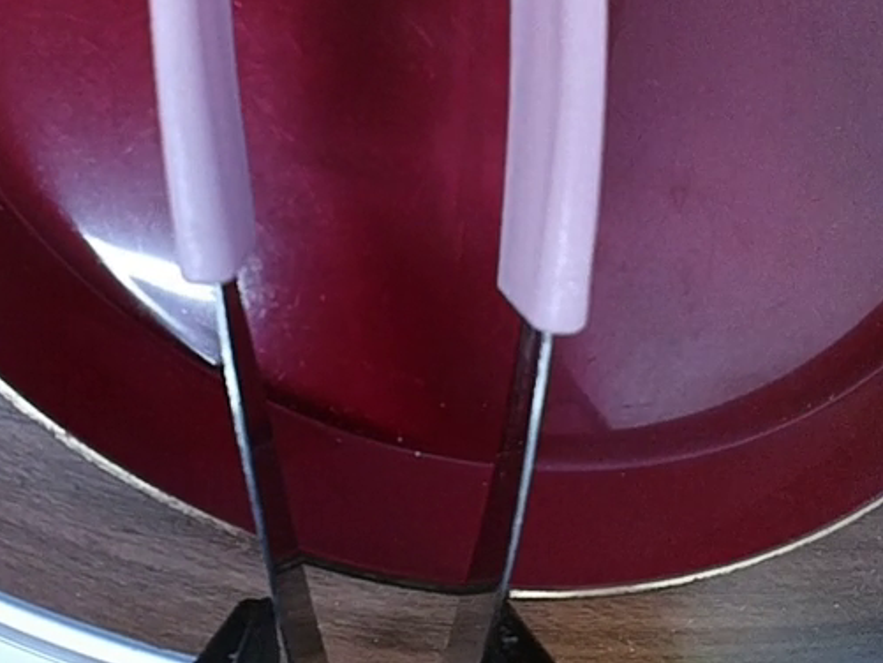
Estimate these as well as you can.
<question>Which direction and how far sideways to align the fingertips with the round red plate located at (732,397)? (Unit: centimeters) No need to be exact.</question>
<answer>right 7 cm</answer>
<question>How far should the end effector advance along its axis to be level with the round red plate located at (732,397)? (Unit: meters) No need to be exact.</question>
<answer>0.02 m</answer>
